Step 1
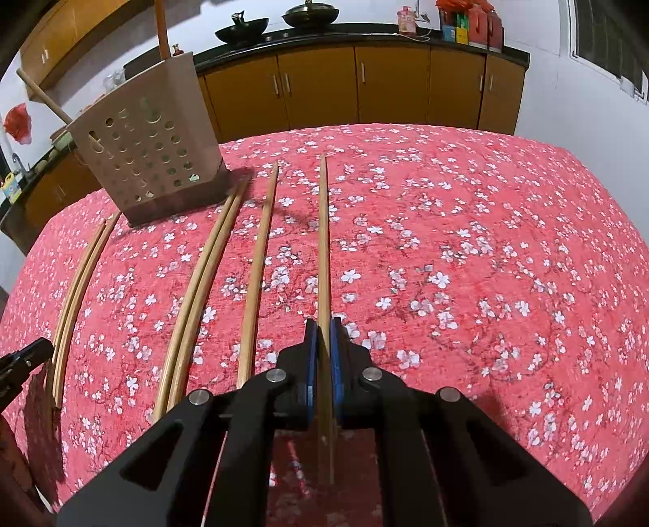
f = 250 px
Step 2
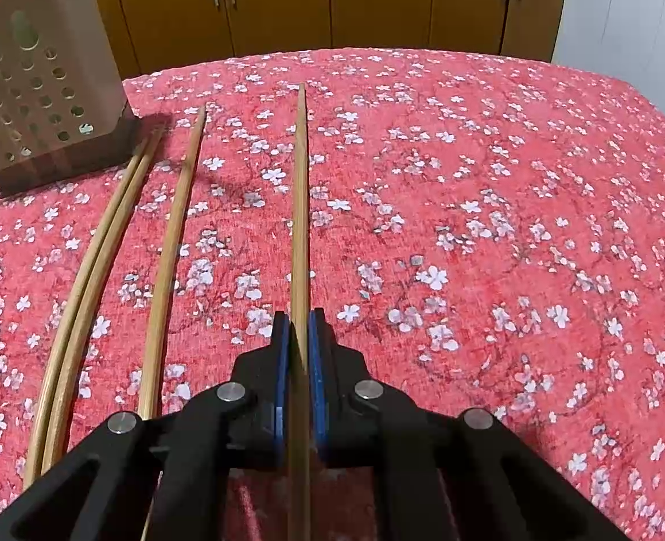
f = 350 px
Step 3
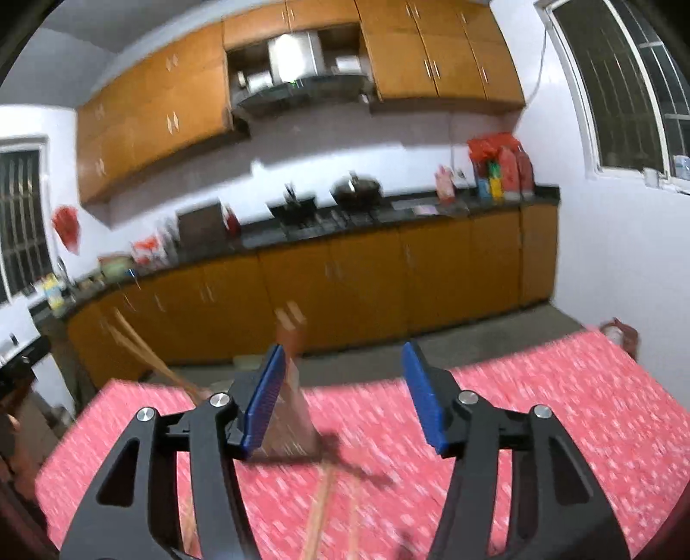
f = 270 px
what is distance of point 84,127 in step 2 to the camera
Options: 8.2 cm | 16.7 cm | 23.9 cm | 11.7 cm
16.7 cm

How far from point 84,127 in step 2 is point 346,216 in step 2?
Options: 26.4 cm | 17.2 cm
17.2 cm

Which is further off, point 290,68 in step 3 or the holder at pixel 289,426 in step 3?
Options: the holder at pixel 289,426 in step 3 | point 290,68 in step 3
point 290,68 in step 3

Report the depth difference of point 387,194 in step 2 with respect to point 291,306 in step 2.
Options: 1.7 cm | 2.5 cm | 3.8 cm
3.8 cm

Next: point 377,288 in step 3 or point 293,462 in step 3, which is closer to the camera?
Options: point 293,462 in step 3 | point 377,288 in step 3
point 293,462 in step 3

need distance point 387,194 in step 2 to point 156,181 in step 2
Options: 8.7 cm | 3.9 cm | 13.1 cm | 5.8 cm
13.1 cm

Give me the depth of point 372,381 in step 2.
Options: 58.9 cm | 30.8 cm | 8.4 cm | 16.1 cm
8.4 cm

